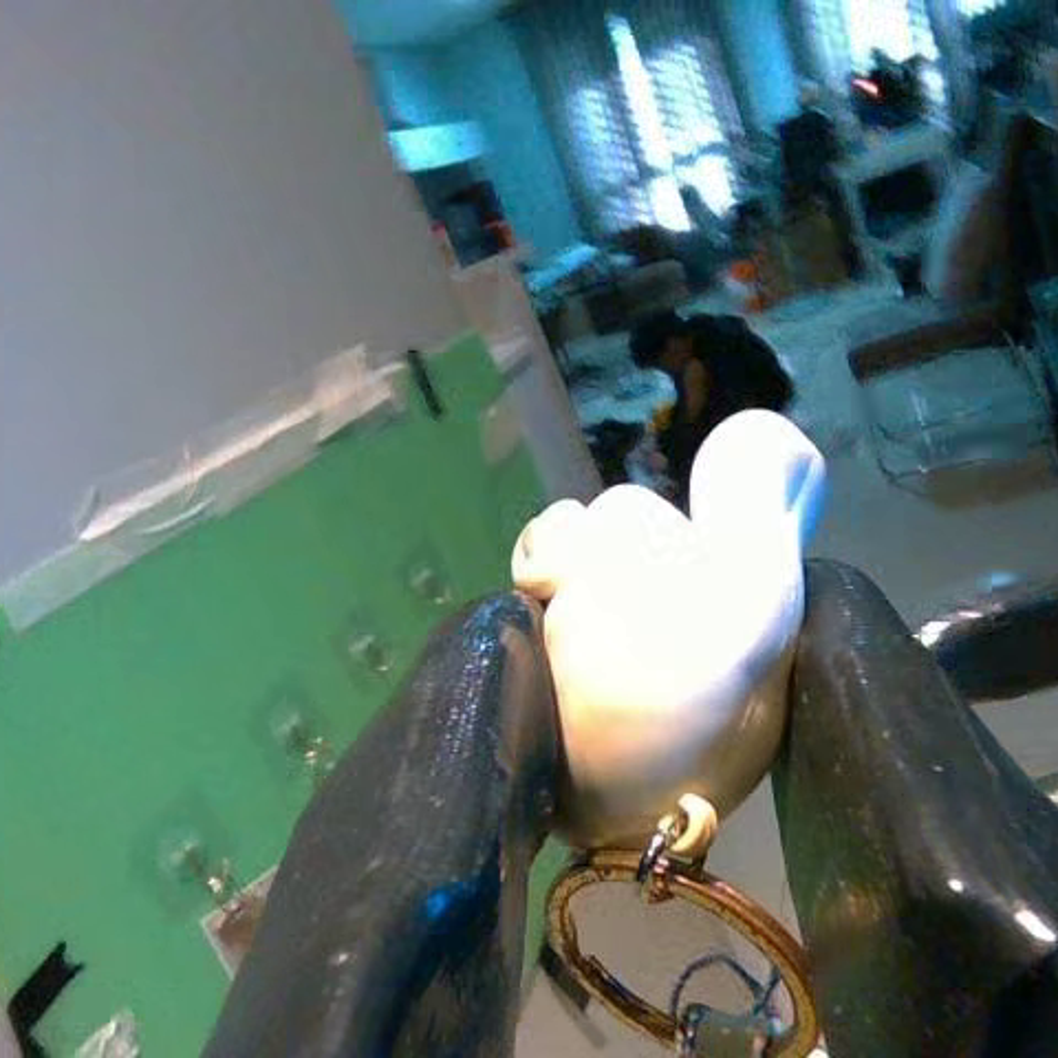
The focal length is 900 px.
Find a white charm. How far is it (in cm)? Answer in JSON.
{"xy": [668, 629], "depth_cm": 8.1}
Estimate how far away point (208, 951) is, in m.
0.450
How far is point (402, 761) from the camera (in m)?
0.066
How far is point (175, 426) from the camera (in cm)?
51.5
